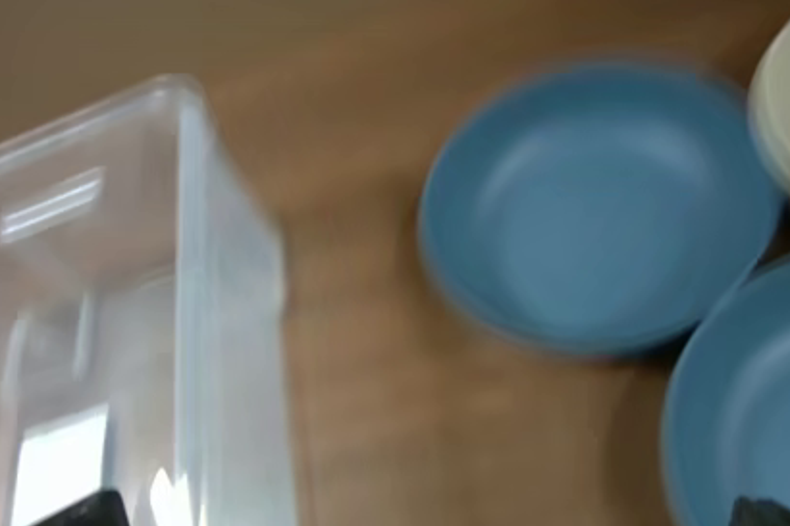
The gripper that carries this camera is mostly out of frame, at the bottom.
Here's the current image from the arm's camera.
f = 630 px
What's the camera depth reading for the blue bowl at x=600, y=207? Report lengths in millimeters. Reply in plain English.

391 mm or so.

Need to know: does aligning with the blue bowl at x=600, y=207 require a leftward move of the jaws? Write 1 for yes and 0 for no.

0

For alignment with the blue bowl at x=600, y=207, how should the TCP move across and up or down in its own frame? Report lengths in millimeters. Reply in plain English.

Move 96 mm right and 42 mm down.

